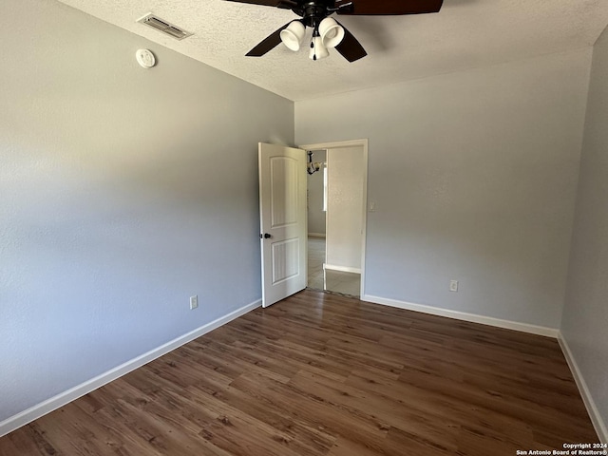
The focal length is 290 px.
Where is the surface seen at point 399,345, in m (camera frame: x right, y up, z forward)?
(0.88, -1.09, 2.67)

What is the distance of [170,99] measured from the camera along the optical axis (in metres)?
2.47

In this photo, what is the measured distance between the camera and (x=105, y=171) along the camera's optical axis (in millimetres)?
2082

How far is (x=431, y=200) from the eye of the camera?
320cm

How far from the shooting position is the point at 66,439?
1.69m

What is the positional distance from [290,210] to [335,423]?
248cm

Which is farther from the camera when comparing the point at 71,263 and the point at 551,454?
the point at 71,263

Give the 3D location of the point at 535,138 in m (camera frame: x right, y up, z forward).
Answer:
(2.14, 0.83, 2.67)

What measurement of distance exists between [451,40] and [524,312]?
2608mm

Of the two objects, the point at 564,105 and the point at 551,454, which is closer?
the point at 551,454

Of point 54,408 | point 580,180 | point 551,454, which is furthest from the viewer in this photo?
point 580,180

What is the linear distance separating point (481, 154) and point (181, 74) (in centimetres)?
295

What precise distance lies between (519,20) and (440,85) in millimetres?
1018

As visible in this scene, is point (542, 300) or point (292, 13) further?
point (542, 300)

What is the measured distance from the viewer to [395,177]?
3.37 metres

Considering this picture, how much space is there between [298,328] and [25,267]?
2.22 m

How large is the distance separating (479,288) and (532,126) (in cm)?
164

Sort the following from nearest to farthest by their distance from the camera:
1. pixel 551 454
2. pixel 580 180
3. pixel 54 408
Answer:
pixel 551 454 → pixel 54 408 → pixel 580 180

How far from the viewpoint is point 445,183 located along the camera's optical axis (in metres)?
3.11

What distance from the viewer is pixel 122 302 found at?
224 centimetres

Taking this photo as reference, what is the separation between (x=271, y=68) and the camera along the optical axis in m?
2.85

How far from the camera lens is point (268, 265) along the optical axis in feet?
11.3

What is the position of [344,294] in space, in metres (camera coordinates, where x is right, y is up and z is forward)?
(0.56, -0.92, 4.00)
